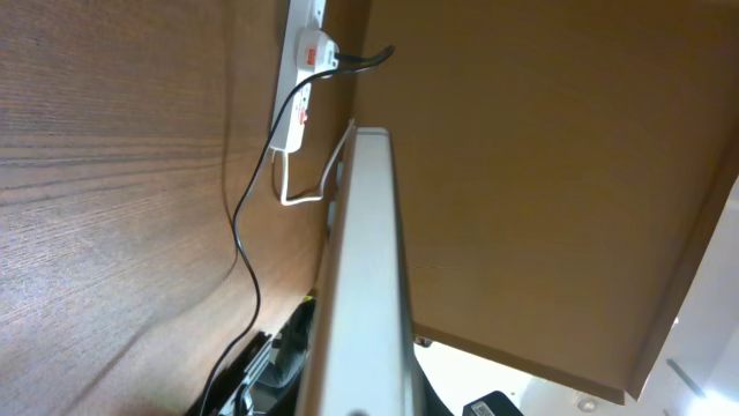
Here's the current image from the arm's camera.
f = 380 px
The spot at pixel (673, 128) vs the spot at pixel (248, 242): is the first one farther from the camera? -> Yes.
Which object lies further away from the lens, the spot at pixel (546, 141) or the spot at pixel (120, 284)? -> The spot at pixel (546, 141).
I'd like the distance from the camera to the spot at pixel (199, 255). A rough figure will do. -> 15 inches.
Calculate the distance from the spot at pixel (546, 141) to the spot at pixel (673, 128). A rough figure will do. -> 9 inches.
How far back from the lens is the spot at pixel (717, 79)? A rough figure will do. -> 27 inches.
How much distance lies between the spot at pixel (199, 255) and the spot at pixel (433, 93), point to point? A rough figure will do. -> 23 inches.
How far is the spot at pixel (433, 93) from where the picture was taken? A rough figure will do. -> 32 inches.
